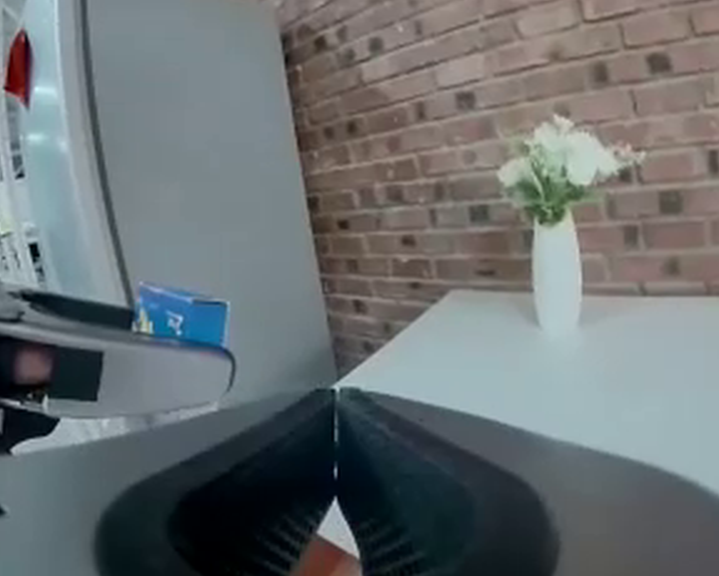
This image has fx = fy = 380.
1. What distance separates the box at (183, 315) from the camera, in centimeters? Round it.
About 17 cm
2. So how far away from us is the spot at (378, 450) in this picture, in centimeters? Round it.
About 9 cm
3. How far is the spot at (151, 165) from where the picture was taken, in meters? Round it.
About 0.58 m
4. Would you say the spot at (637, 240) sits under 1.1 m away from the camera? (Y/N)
Y
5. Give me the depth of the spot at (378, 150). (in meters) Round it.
About 0.82 m
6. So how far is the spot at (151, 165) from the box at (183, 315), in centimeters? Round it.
About 54 cm
